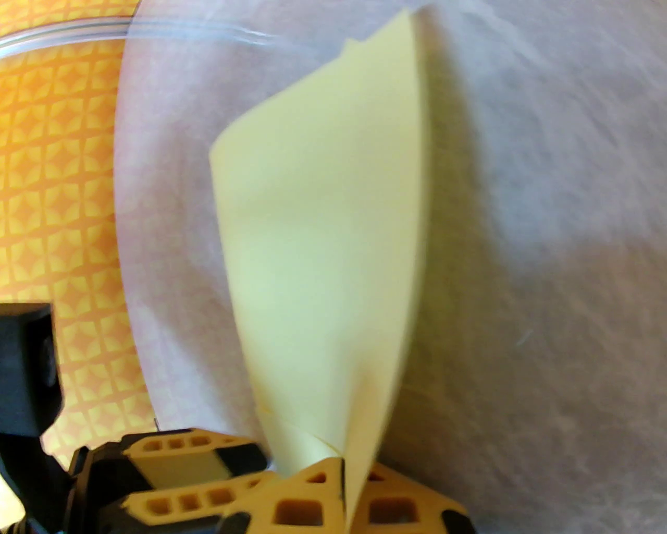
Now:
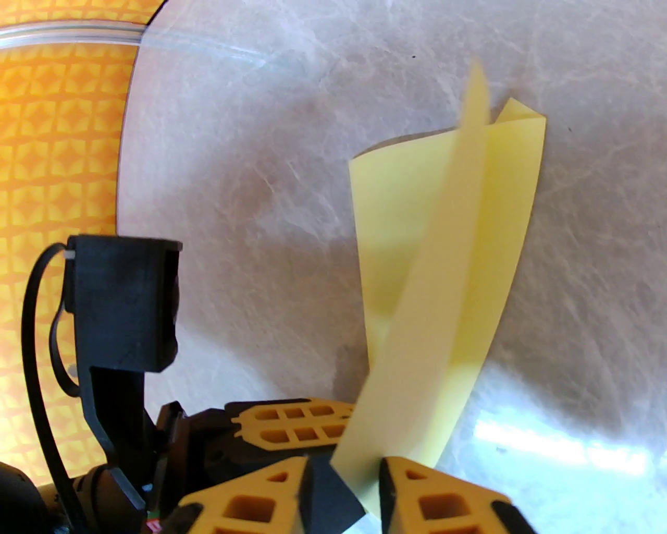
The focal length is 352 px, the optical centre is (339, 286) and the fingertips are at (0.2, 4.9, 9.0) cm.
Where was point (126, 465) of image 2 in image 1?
[40, 515]
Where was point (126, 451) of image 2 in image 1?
[39, 502]
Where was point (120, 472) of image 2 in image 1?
[35, 521]
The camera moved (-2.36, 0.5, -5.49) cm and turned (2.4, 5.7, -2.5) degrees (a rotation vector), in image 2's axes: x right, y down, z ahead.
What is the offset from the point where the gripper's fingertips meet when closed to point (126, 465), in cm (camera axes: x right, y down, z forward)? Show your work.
Same point in image 1: (40, 515)
Lens distortion: too large to triangulate
Depth ≈ 10.1 cm
Right of the camera ≈ -8.2 cm
Down from the camera ≈ 6.9 cm
Offset = (right, down, depth) - fingertips = (-8.2, 6.9, 10.1) - (0.2, 4.9, 9.0) = (-8.4, 2.0, 1.1) cm
Would closing now pinch that exact spot? no
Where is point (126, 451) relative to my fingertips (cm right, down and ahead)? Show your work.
Same point in image 1: (39, 502)
Lens distortion: too large to triangulate
Depth ≈ 10.1 cm
Right of the camera ≈ -8.0 cm
Down from the camera ≈ 6.2 cm
Offset = (right, down, depth) - fingertips = (-8.0, 6.2, 10.1) - (0.2, 4.9, 9.0) = (-8.2, 1.3, 1.1) cm
Would closing now pinch that exact spot? no
